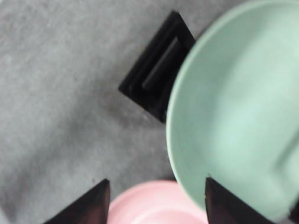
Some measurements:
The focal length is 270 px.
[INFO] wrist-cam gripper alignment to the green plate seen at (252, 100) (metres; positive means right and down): [+0.09, +0.00]
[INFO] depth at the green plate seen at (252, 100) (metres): 0.25
